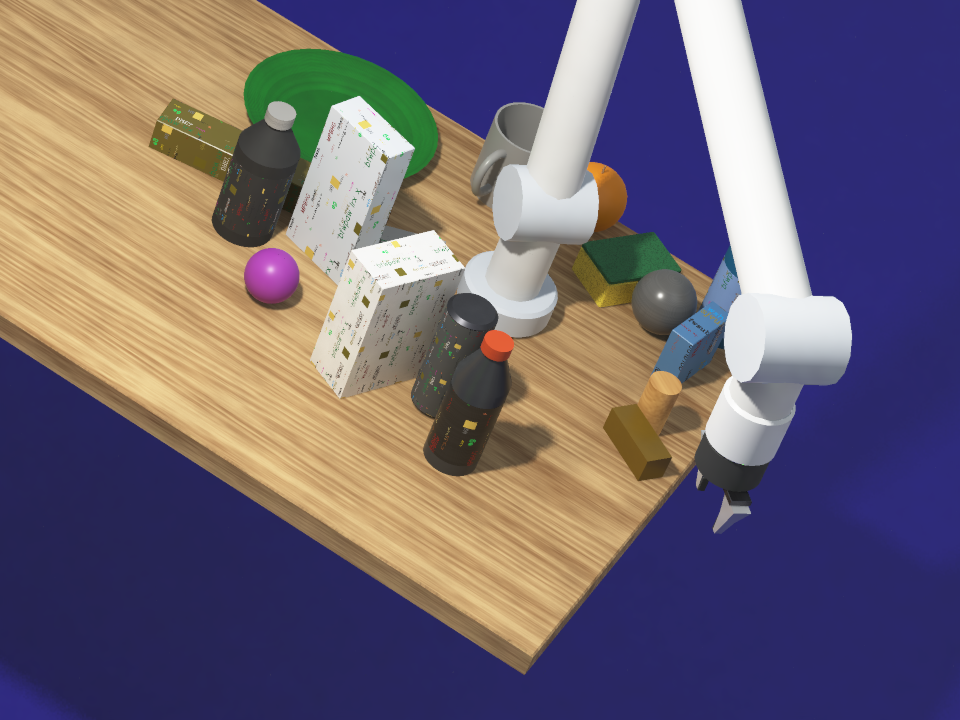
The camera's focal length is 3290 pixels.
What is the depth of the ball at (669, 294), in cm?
349.2
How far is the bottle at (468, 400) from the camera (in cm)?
329.0
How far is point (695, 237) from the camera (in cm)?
492.2
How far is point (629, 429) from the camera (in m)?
3.353
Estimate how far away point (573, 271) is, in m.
3.552
